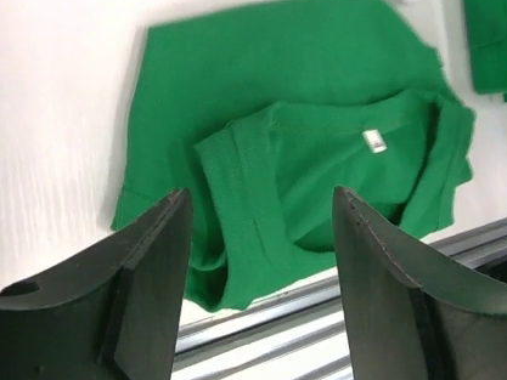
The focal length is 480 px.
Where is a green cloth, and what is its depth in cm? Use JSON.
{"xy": [258, 98], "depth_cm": 34.6}
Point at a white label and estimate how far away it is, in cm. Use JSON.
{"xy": [375, 141], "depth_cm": 36.4}
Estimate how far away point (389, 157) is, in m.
0.39
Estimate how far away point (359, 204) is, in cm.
12.8
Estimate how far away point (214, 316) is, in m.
0.35
